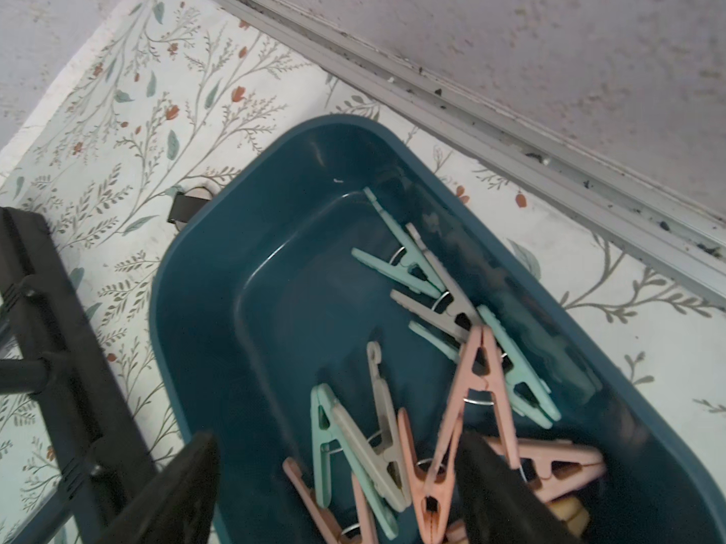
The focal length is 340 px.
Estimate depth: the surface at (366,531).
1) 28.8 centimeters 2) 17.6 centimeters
2
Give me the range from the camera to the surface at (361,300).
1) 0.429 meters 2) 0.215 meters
2
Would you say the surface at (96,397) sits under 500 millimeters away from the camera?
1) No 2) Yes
2
